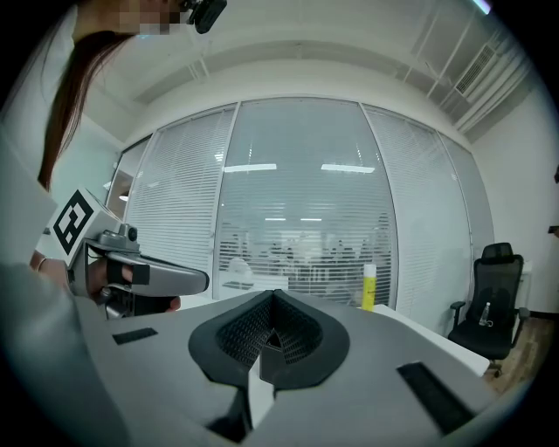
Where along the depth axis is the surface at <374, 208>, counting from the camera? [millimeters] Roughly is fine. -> 658
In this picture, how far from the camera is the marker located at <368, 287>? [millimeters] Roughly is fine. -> 480
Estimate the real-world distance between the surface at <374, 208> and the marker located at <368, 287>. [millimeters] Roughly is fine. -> 437
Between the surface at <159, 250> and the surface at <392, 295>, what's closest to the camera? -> surface at <392, 295>
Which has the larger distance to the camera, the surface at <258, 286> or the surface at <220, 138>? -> surface at <220, 138>
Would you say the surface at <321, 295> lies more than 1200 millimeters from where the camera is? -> no
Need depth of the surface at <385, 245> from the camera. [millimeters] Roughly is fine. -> 613
